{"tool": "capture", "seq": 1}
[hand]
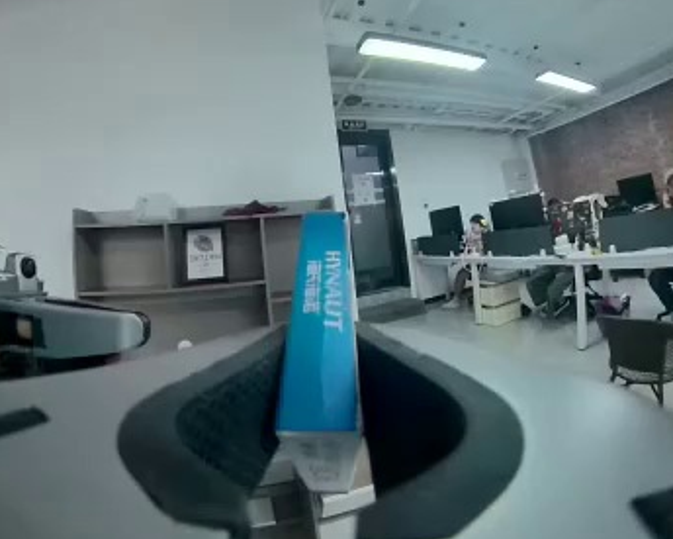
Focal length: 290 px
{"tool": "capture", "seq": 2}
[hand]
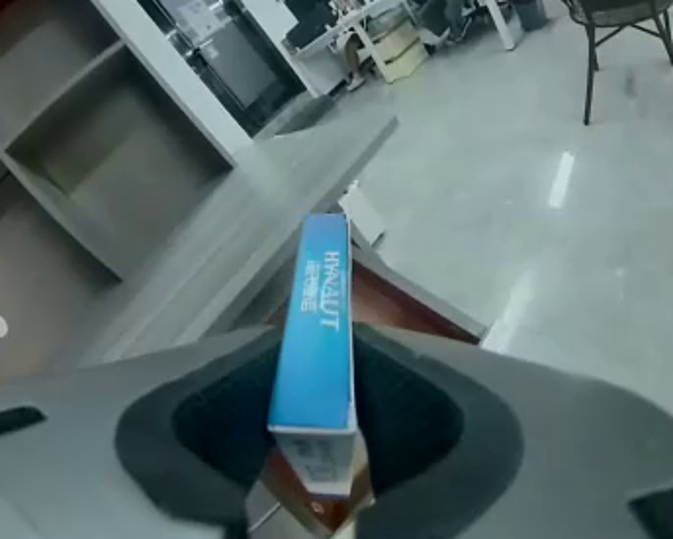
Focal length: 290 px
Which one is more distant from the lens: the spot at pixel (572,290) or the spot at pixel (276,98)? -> spot at pixel (276,98)
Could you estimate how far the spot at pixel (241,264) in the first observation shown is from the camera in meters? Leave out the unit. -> 1.049
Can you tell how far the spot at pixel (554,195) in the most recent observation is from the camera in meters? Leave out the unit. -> 0.831
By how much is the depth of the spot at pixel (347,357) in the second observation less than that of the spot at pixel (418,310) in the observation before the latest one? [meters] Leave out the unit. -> 3.845
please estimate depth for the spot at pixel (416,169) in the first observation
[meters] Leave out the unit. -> 4.167
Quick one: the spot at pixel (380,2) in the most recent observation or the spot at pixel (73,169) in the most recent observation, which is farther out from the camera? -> spot at pixel (380,2) in the most recent observation
